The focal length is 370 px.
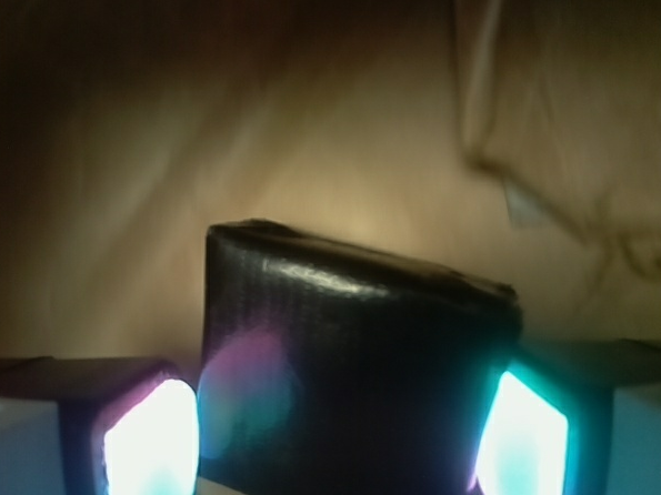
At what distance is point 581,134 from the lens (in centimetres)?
7.2

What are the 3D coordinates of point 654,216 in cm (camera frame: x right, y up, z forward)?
(6.3, 0.6, 6.7)

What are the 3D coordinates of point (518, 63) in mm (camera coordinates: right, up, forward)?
(40, 39, 76)

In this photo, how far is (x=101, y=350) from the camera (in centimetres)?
9.0

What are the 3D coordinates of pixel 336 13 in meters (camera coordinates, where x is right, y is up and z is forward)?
(0.001, 0.056, 0.085)

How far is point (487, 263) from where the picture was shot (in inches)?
2.95

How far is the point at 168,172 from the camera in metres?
0.089

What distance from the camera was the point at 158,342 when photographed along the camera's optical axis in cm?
8.7

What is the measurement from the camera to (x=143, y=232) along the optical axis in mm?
89

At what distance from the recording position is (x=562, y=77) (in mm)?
73

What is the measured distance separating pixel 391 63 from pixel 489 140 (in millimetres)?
28

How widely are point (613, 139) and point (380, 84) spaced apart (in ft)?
0.161

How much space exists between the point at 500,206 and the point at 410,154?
22mm

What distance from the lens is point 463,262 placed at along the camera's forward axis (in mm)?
76

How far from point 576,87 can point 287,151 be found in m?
0.063

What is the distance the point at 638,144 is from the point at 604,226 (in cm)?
1.8

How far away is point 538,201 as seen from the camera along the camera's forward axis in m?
0.073
